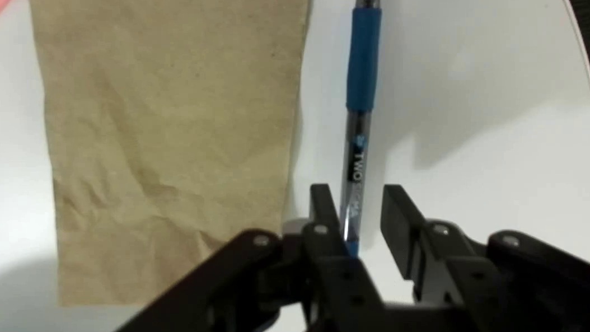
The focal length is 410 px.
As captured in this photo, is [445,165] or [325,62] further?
[445,165]

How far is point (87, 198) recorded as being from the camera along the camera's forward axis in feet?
0.601

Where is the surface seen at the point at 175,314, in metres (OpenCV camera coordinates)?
(-0.026, 0.033, 0.089)

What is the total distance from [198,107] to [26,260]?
0.124 meters

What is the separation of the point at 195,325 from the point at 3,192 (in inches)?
6.08

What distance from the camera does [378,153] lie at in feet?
0.629

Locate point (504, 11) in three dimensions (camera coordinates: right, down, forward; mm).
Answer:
(85, -63, 171)

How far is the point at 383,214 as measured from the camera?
16.7cm

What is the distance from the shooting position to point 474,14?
0.170m

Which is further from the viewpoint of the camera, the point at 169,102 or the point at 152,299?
the point at 152,299

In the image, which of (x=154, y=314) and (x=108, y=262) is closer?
(x=154, y=314)

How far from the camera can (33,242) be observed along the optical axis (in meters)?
0.200

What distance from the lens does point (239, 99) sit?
0.172 meters

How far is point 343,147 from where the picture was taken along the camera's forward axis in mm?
188

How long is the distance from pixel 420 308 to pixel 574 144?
0.494 ft

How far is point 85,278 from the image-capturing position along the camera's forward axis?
0.626 ft

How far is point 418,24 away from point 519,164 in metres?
0.086

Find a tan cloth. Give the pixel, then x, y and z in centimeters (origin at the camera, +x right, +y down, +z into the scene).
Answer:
(171, 104), at (-5.2, -2.6, 17.1)
